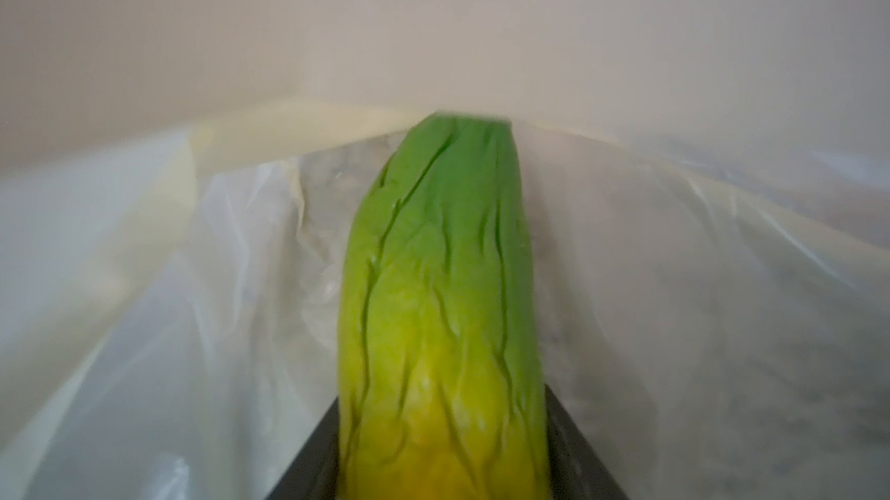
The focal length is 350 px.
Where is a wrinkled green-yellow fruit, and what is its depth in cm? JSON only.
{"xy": [441, 373], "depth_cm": 6.5}
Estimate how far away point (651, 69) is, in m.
0.122
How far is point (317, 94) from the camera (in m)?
0.145
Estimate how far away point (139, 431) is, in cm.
12.3
